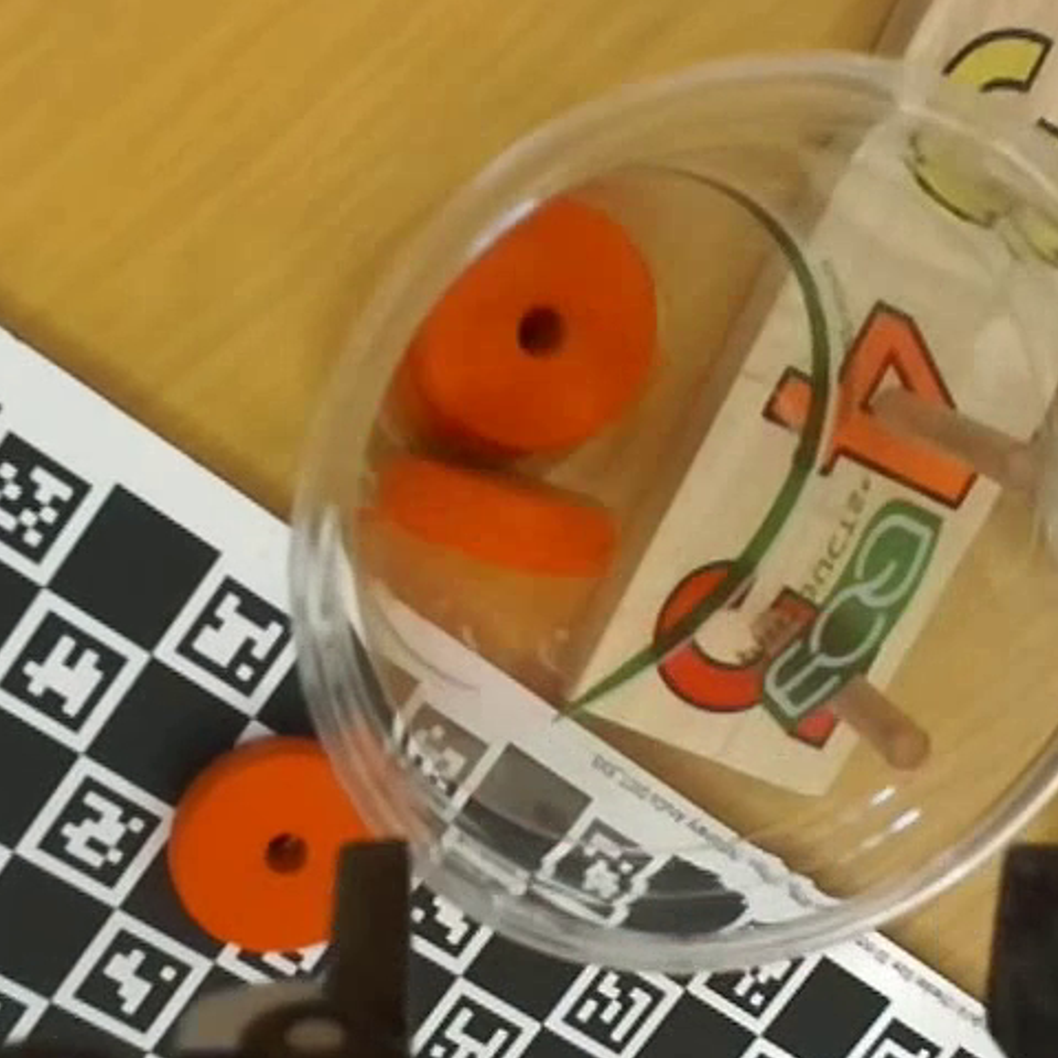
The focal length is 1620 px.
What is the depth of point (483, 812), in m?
0.281
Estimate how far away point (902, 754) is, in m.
0.295
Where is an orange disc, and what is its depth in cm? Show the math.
Pixel: (532, 351)
Edge pixels: (430, 429), (644, 258)
Apparent span = √((644 - 430)² + (429 - 258)²) = 274 px
Physical span ≈ 4.0 cm
Depth = focal length × physical span / apparent span = 1620 × 4.0 / 274 = 23.6 cm
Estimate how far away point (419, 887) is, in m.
0.280
